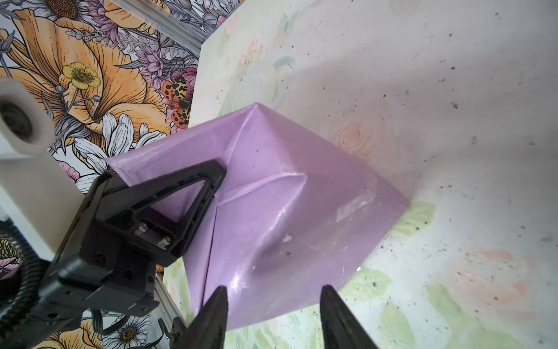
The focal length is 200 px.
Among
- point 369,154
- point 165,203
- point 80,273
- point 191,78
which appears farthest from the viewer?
point 191,78

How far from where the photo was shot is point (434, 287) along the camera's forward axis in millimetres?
154

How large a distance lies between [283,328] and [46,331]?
223mm

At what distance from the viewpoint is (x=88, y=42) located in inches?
19.53

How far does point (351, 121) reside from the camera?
22.2 cm

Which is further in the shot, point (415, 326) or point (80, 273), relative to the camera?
point (415, 326)

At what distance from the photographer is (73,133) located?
1.609 feet

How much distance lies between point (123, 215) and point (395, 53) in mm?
271

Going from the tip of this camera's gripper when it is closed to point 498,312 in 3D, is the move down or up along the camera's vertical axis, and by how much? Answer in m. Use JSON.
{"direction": "down", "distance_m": 0.029}

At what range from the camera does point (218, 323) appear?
7.7cm

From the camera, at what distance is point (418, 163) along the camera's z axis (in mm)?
172

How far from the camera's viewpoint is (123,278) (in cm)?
12.4

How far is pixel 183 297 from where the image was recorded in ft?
1.564

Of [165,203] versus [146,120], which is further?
[146,120]

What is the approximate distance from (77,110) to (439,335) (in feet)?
2.502

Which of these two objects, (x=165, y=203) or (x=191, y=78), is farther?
(x=191, y=78)

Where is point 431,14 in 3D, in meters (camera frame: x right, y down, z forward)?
(0.145, -0.147, 0.180)

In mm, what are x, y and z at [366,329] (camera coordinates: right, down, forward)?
(88, 127, 184)

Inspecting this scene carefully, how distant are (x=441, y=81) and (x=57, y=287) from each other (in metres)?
0.295

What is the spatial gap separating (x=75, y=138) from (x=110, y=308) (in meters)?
0.573

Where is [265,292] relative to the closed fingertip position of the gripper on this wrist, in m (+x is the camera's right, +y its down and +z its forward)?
(-0.004, 0.013, 0.029)

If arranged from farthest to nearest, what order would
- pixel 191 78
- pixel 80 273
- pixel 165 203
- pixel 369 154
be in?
pixel 191 78 → pixel 369 154 → pixel 165 203 → pixel 80 273

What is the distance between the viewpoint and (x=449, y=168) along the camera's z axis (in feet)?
0.515

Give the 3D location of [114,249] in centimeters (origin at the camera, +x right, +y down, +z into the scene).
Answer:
(-9.7, 3.7, 11.9)

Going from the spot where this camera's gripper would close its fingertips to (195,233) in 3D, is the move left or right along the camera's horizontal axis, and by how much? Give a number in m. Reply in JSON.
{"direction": "left", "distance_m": 0.063}

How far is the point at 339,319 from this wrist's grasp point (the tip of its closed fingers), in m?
0.035

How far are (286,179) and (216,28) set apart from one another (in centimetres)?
70.5
